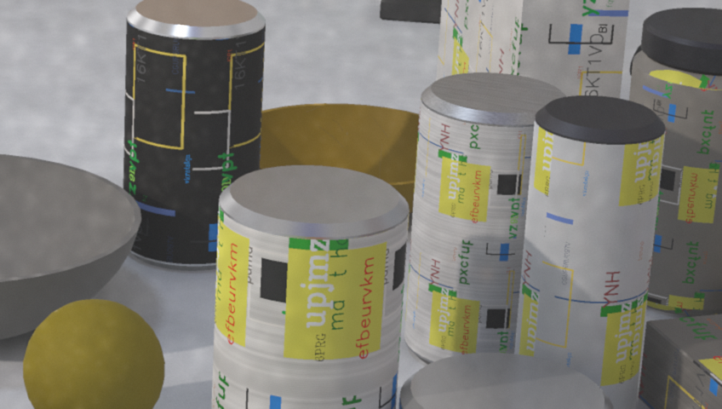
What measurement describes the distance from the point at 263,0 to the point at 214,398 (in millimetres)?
701

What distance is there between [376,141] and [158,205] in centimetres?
19.2

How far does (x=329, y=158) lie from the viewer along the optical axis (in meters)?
1.224

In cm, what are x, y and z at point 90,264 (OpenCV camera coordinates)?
(-11.6, 2.6, 96.2)

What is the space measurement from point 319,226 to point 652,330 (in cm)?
18.6

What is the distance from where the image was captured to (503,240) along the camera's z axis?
3.152ft

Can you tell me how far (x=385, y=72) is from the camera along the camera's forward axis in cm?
141.3

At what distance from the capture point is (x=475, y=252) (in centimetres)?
96.3

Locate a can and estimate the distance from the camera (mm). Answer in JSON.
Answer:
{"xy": [591, 239], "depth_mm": 904}

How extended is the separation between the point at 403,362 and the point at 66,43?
512 mm

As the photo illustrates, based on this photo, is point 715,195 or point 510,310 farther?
point 715,195

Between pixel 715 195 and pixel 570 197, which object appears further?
pixel 715 195

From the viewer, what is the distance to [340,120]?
1233 mm

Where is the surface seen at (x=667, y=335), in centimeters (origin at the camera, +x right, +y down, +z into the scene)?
(12.9, 5.5, 94.8)

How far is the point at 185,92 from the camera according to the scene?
1.049 metres

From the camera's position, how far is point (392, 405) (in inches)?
35.13

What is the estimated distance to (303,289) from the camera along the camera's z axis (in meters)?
0.848
